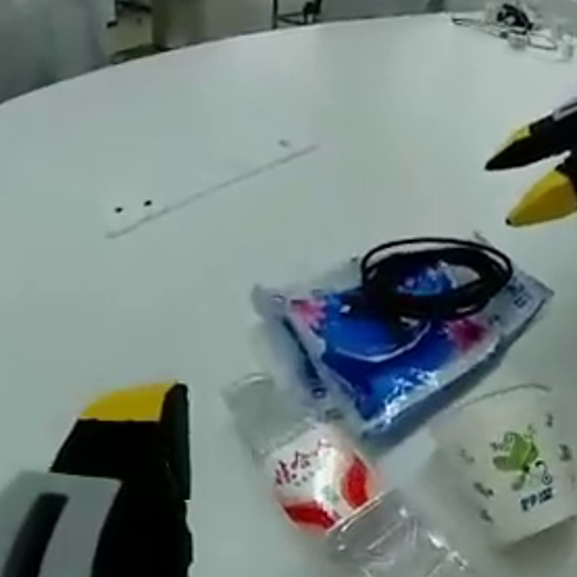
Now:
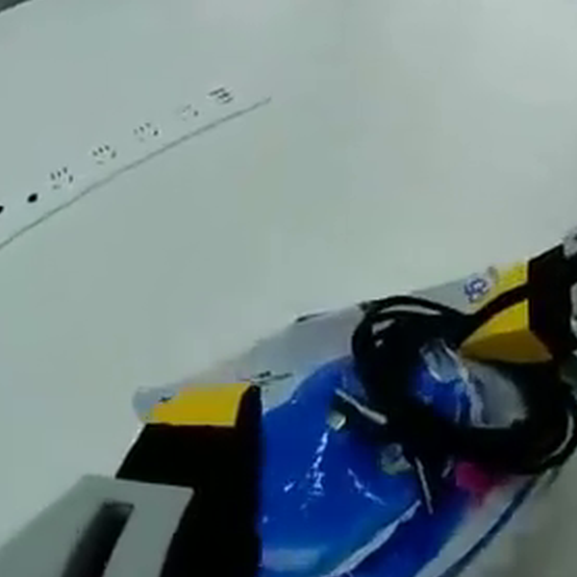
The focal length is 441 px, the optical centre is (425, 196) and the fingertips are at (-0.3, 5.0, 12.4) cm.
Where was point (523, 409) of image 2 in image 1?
[476, 276]
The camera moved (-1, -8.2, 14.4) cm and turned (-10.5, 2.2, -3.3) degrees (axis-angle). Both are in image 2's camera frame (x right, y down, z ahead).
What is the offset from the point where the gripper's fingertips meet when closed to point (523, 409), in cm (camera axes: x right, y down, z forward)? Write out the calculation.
Match in image 1: (476, 276)
Lens distortion: too large to triangulate
Depth ≈ 18.8 cm
Right of the camera ≈ 4.7 cm
Down from the camera ≈ 10.1 cm
Offset = (right, down, depth) − fingertips = (4.7, 10.1, 18.8) − (-0.3, 5.0, 12.4) = (5.0, 5.1, 6.4) cm
Would closing now pinch that exact spot? no
